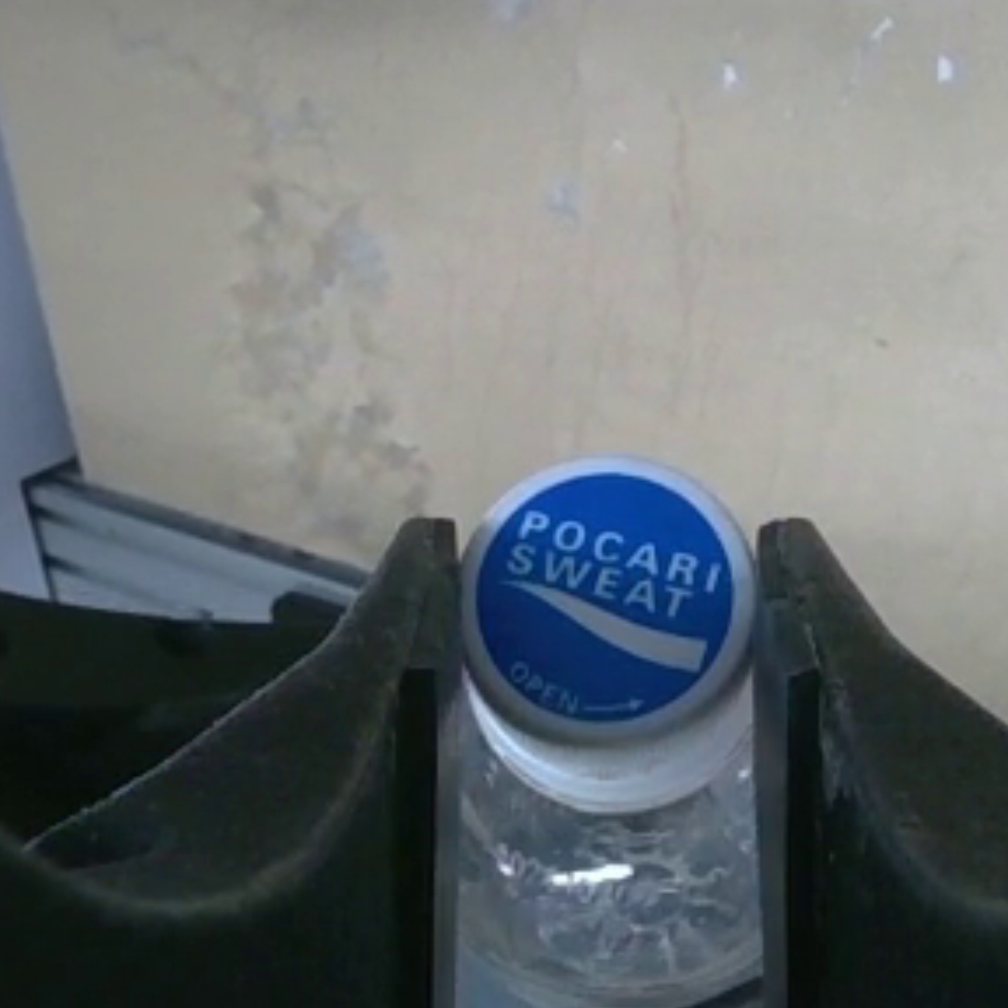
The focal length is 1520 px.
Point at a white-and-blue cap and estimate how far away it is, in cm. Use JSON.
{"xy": [610, 593], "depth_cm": 12.3}
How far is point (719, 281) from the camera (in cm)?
49.7
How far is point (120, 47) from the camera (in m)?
0.634
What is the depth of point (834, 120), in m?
0.451
